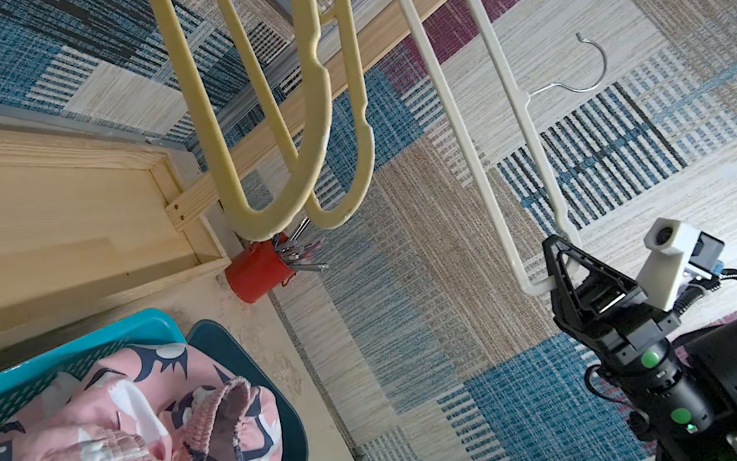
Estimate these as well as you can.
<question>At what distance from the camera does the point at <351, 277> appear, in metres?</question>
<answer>0.852 m</answer>
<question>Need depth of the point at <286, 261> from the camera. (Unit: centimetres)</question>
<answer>73.2 cm</answer>
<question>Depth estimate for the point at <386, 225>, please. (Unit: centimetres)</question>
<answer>83.0 cm</answer>
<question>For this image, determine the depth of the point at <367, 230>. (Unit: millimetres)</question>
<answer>839 mm</answer>
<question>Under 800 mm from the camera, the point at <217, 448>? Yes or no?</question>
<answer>yes</answer>
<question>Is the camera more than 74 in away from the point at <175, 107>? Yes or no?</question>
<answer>no</answer>
